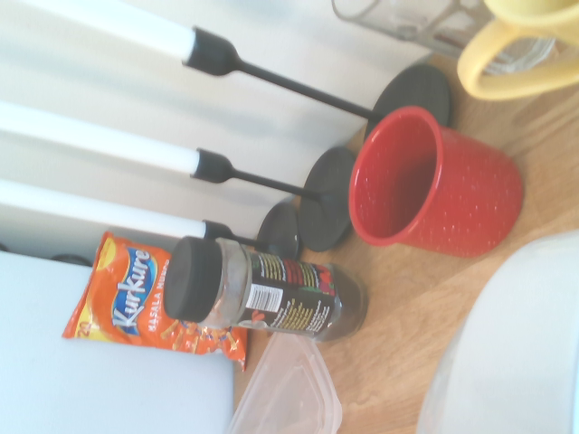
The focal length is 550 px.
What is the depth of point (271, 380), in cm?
55.7
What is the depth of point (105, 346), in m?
0.652
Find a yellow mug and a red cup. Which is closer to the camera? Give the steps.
Yellow mug: at (521, 18), depth ≈ 22.7 cm
Red cup: at (432, 189), depth ≈ 29.5 cm
Depths: 22.7 < 29.5
Closer: yellow mug
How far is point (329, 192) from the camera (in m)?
0.525
